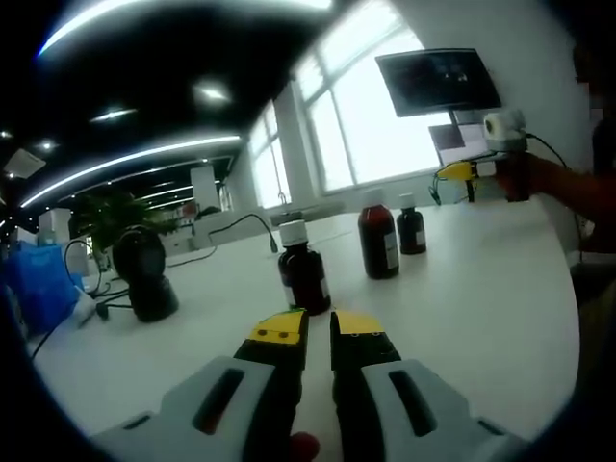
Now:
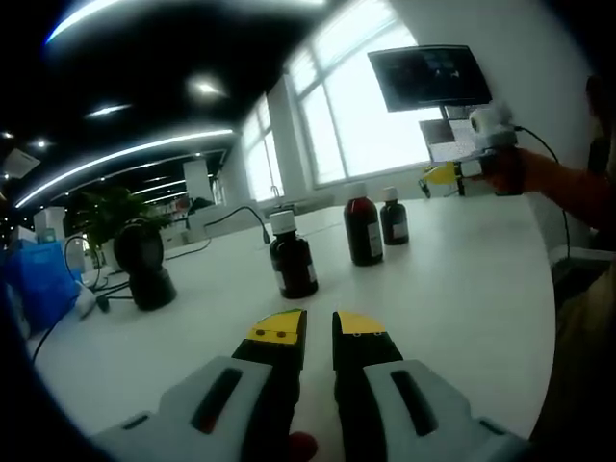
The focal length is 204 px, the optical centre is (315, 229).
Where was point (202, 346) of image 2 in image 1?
[204, 365]
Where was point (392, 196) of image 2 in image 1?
[409, 204]
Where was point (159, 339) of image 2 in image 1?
[159, 352]
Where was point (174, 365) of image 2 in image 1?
[174, 383]
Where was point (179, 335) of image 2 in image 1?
[180, 350]
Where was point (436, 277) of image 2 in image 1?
[456, 290]
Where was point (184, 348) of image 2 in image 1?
[184, 365]
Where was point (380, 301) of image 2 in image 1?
[399, 318]
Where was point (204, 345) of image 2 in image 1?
[206, 362]
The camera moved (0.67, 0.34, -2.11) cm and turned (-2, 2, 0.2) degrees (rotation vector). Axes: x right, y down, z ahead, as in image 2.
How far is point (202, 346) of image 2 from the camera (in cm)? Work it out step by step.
Match in image 1: (204, 365)
Lens distortion: too large to triangulate
Depth ~ 17.0 cm
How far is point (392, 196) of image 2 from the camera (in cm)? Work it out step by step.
Match in image 1: (409, 204)
Lens distortion: too large to triangulate
Depth ~ 33.0 cm
